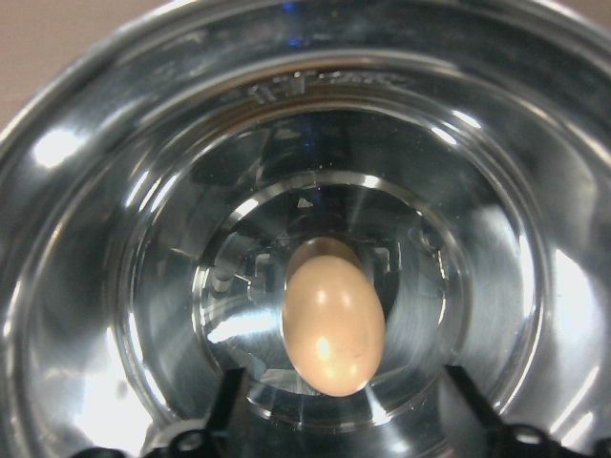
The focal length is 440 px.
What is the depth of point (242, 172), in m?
0.181
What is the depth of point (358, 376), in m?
0.161
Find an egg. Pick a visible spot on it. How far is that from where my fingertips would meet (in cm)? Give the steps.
Where the fingertips would meet: pixel (342, 388), depth ≈ 16.0 cm
Egg: pixel (331, 307), depth ≈ 15.5 cm
Forward = object depth - fingertip depth = 15.5 - 16.0 = -0.5 cm
Right of the fingertips ≈ -0.4 cm
Down from the fingertips ≈ -3.0 cm
Total distance = √(forward² + right² + down²) = √((-0.5)² + (-0.4)² + (-3.0)²) = 3.1 cm
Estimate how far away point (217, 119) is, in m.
0.147
